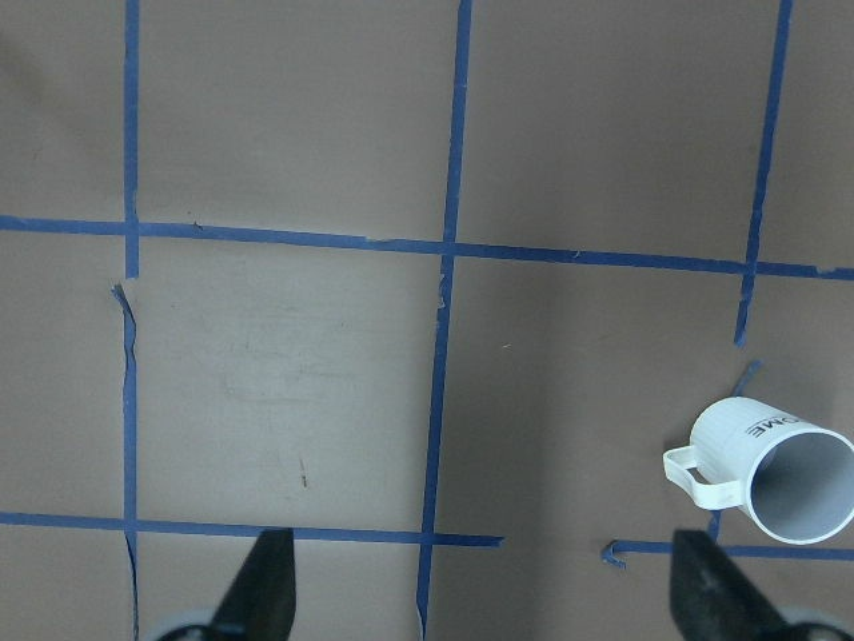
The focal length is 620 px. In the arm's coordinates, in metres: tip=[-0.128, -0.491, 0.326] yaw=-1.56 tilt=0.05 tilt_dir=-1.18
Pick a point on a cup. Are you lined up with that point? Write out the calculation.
Cup: pixel (807, 461)
Going straight down, the gripper lands at: (429, 356)
Error right in the image ≈ 0.277 m
Error up in the image ≈ -0.080 m
Image right, in the arm's axes = (cos(yaw), sin(yaw)) = (cos(-1.56), sin(-1.56)) = (0.011, -1.000)
Image up, in the arm's axes = (-sin(yaw), cos(yaw)) = (1.000, 0.011)
Move = error right × image right + error up × image up = 0.277 × (0.011, -1.000) + (-0.080) × (1.000, 0.011) = (-0.077, -0.278) m
Target = tip + move = (-0.128, -0.491) + (-0.077, -0.278) = (-0.205, -0.769) m
Length of the move = √((-0.077)² + (-0.278)²) = 0.288 m
Lined up (within 0.02 m)? 0.288 ≥ 0.02, so no
